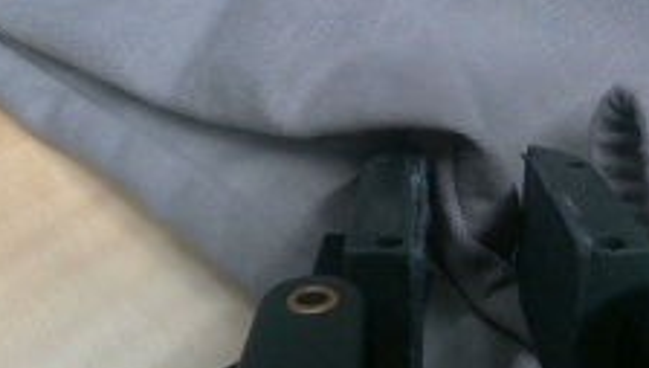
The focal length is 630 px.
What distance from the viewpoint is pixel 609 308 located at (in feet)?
0.230

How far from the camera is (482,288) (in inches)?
3.74

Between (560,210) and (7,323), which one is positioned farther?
(7,323)

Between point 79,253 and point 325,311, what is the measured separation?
64mm

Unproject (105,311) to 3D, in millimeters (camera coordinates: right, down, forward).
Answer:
(-36, 21, 112)

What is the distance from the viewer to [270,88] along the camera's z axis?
0.346 feet

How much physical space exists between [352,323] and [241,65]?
0.189 feet

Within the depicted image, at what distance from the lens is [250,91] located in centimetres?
10.6

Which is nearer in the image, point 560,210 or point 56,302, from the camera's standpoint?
point 560,210

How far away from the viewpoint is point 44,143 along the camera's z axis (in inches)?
4.71

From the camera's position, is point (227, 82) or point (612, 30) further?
point (612, 30)

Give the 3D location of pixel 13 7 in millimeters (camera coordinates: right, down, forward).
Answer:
(-55, -32, 120)

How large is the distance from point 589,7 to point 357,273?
94mm

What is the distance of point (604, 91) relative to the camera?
0.126 metres

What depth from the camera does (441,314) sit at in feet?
0.309

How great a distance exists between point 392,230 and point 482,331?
0.087 feet

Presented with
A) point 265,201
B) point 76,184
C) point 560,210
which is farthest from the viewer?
point 76,184

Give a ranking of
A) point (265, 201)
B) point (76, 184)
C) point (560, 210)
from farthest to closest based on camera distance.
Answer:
point (76, 184) > point (265, 201) > point (560, 210)

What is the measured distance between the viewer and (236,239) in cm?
9.9

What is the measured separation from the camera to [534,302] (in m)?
0.086

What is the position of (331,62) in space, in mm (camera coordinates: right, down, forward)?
(2, -21, 110)

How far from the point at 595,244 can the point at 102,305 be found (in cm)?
8.2

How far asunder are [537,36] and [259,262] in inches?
3.17
